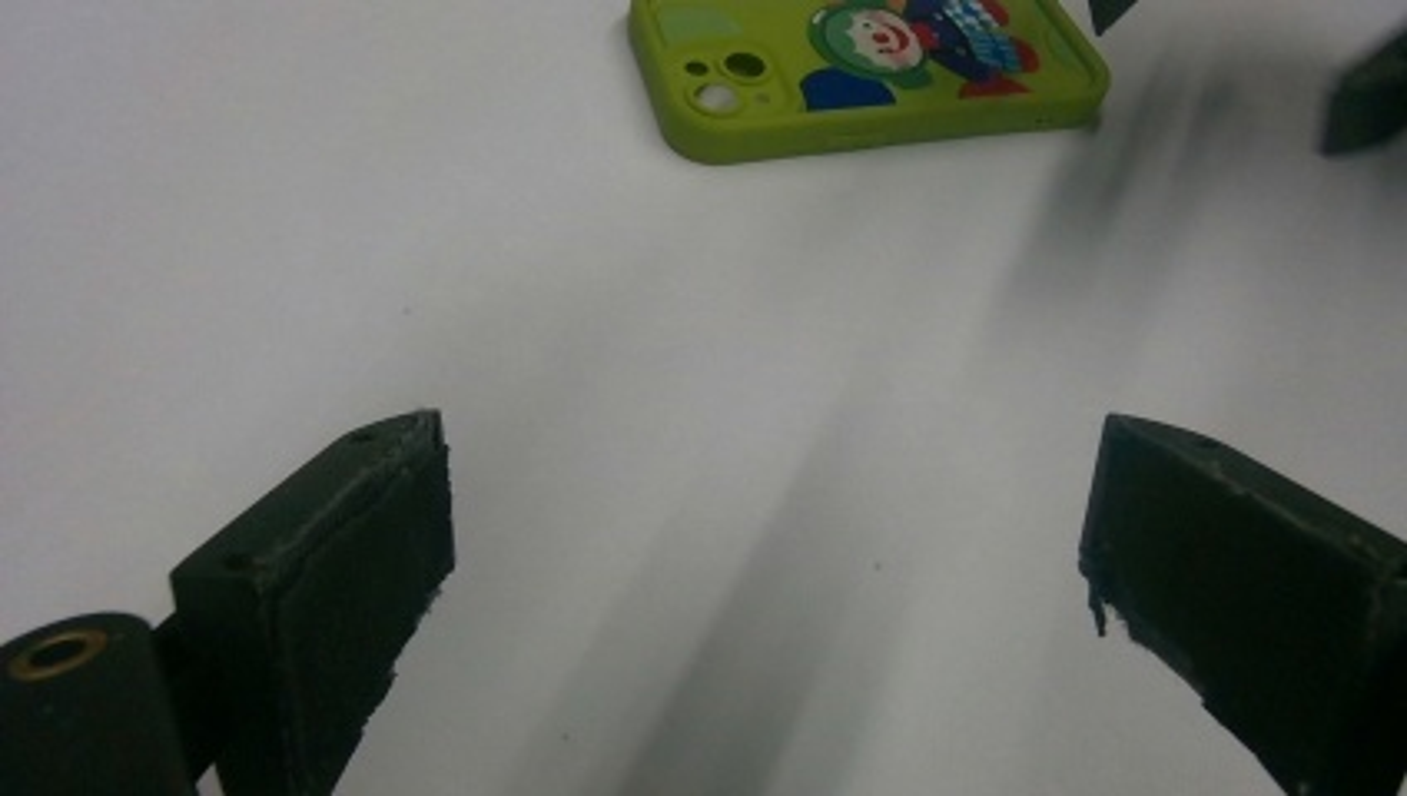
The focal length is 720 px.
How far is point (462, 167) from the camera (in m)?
0.203
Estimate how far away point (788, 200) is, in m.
0.210
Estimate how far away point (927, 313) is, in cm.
19.6
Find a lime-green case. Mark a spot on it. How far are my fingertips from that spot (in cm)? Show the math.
Where the fingertips would meet: at (764, 445), depth ≈ 11.4 cm
Lime-green case: at (784, 77), depth ≈ 21.9 cm
Ahead = object depth - fingertip depth = 21.9 - 11.4 = 10.5 cm
Right of the fingertips ≈ 1.5 cm
Down from the fingertips ≈ -10.5 cm
Distance = sqrt(ahead^2 + right^2 + down^2) = sqrt(10.5^2 + 1.5^2 + (-10.5)^2) = 14.9 cm
